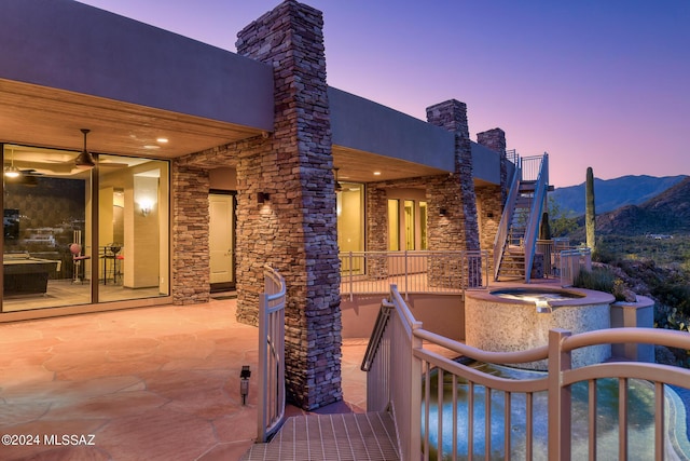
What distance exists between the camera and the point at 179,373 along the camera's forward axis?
5211 mm

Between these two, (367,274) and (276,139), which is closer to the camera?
(276,139)

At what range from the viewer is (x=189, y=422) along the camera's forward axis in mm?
3828

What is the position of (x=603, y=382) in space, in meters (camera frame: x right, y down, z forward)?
(5.22, 3.07, 7.94)

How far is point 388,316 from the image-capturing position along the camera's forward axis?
3629mm

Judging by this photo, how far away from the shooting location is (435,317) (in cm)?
1039

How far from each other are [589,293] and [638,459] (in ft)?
17.9

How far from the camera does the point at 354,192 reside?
49.8 feet

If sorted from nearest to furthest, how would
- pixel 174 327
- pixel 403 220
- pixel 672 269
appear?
pixel 174 327, pixel 403 220, pixel 672 269

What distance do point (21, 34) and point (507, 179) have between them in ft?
51.4

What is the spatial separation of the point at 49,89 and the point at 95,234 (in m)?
4.97

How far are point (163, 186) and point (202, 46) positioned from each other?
506cm

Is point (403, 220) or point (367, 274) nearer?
point (367, 274)

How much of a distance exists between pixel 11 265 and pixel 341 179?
31.3 ft

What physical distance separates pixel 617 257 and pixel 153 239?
21.0 meters

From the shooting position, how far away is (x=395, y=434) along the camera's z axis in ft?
10.4

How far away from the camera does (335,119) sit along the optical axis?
788cm

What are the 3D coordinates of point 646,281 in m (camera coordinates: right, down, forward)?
(13.54, 2.28, 17.67)

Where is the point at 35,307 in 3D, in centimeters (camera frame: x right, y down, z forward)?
(-657, 162, 834)

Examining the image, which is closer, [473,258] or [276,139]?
[276,139]

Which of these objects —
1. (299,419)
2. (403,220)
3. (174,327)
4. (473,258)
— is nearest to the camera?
(299,419)

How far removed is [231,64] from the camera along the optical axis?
6.32 metres

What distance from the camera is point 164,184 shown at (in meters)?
10.1
